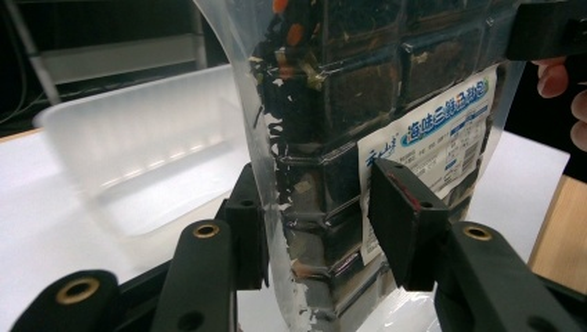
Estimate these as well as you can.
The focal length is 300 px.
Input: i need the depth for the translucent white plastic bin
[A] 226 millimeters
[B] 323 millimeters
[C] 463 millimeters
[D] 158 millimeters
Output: B
